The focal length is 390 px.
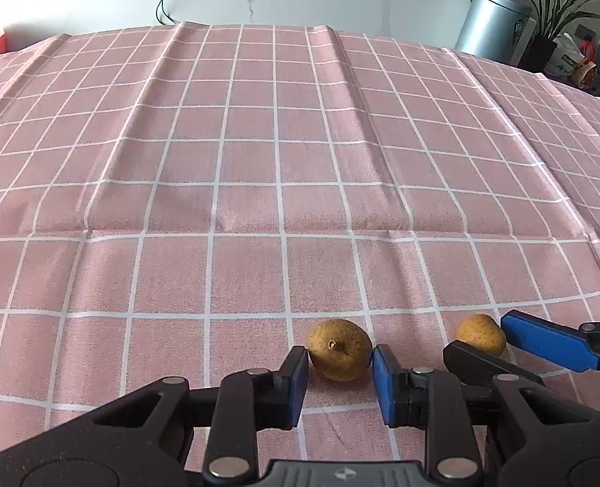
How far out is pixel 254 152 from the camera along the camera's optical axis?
0.260 m

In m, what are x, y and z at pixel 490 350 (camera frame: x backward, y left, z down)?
(-0.159, -0.087, 0.049)

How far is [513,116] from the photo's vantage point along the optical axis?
36.2 centimetres

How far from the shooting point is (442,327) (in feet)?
0.613

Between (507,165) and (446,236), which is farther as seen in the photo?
(507,165)

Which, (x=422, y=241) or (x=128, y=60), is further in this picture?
(x=128, y=60)

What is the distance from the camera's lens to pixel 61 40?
379 mm

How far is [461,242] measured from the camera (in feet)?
0.742

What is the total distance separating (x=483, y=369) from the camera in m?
0.142

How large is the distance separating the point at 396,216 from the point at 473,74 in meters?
0.302

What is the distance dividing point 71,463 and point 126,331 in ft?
0.394

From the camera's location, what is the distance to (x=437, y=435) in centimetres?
6.6

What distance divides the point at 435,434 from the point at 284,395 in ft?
0.156

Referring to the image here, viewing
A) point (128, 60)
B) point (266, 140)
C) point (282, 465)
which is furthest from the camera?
point (128, 60)

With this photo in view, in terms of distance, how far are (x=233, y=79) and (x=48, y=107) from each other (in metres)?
0.175

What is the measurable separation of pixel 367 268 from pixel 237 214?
0.080 meters

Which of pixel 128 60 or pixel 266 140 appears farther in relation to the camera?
pixel 128 60

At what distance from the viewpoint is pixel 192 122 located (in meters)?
0.276

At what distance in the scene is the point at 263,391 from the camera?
0.104 metres

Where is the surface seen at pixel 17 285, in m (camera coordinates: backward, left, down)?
(-0.173, 0.158, 0.020)

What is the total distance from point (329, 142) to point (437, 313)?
147 millimetres

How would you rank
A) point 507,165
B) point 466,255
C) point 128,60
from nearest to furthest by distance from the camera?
1. point 466,255
2. point 507,165
3. point 128,60

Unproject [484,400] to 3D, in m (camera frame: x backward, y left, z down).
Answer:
(-0.084, -0.046, 0.040)
